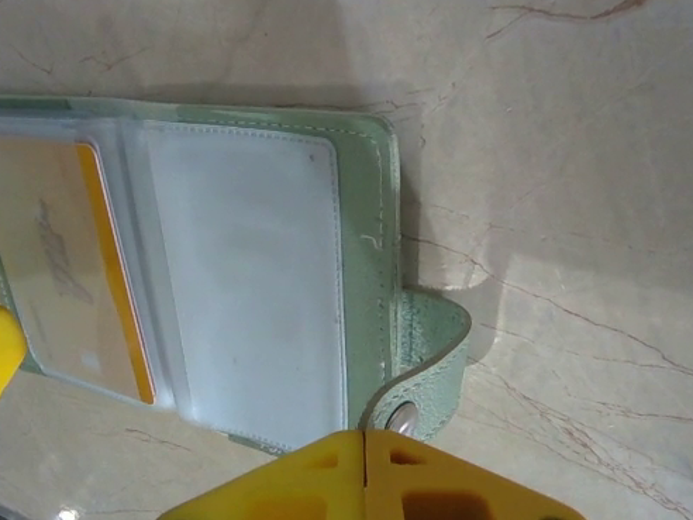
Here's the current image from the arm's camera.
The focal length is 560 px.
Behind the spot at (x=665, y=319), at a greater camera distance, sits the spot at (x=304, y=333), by 1.3 inches.
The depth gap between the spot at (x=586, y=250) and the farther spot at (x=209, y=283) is 1.5 inches.
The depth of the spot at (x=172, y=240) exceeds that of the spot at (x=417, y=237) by 0.9 inches.
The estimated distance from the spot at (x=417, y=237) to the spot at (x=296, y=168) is 1.2 inches.
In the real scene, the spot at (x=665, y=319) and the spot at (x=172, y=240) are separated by 4.6 inches, point to point.
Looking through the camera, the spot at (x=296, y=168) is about 4.9 inches away.
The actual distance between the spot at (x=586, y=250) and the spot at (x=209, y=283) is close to 3.7 inches.
